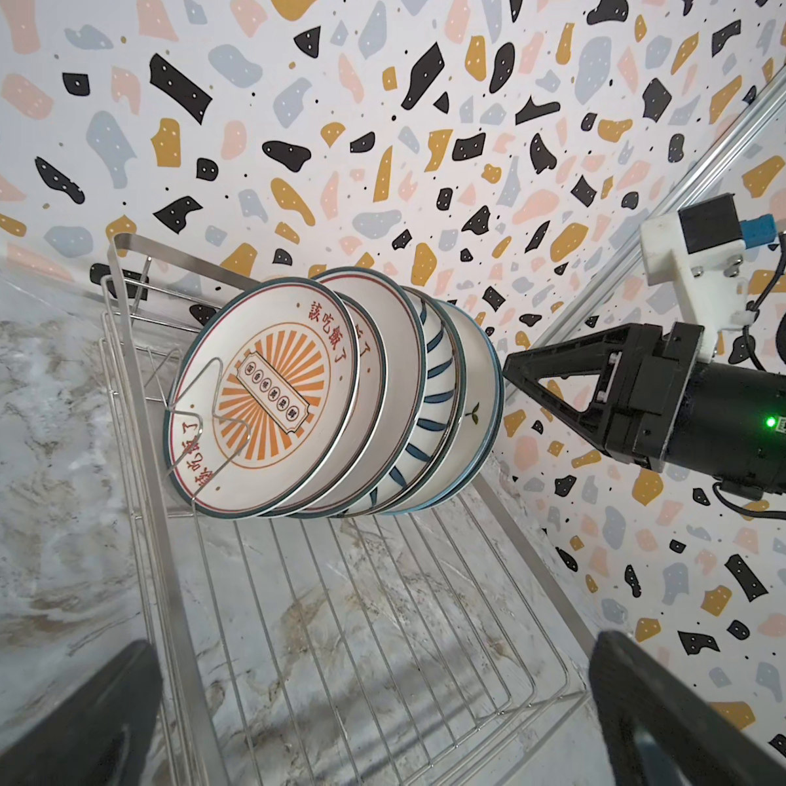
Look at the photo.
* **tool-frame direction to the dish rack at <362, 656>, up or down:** Down
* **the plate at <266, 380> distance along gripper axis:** 0.252 meters
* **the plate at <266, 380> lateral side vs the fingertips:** Left
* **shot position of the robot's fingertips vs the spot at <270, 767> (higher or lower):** Higher
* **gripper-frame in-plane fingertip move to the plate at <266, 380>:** Left by 0.084 meters, then down by 0.048 meters
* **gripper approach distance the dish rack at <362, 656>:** 0.165 meters
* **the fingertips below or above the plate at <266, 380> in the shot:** Below
